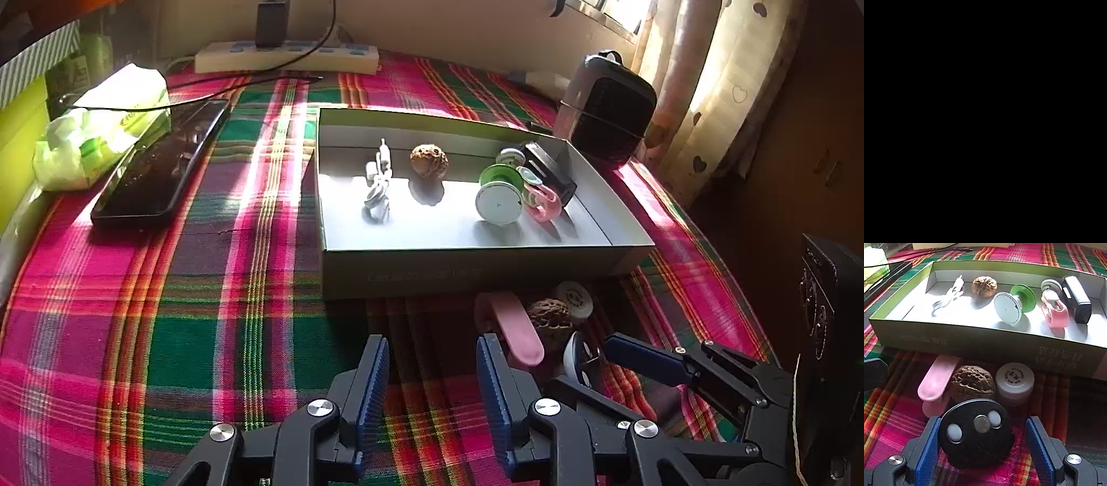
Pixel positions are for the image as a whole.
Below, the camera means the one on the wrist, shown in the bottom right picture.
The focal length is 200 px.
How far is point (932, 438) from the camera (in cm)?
9.6
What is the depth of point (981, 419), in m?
0.109
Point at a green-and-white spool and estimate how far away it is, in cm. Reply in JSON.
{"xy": [1012, 305], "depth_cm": 17.8}
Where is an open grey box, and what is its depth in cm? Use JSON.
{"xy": [1081, 361], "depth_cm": 13.8}
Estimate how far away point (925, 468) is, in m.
0.079
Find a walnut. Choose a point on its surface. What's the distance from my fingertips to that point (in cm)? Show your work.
Where the fingertips would meet: at (984, 425), depth ~ 12.9 cm
Walnut: at (984, 285), depth ~ 21.8 cm
Ahead = object depth - fingertip depth = 21.8 - 12.9 = 8.9 cm
Right of the fingertips ~ 0.2 cm
Down from the fingertips ~ -13.5 cm
Total distance = sqrt(ahead**2 + right**2 + down**2) = sqrt(8.9**2 + 0.2**2 + (-13.5)**2) = 16.2 cm
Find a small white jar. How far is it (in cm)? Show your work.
Pixel: (1015, 382)
Edge pixels: (1015, 362), (1015, 405)
Span in the image = 405 - 362 = 43 px
Real span ~ 3.1 cm
Distance from the camera = focal length * real span / span in the image = 200 * 3.1 / 43 = 14.4 cm
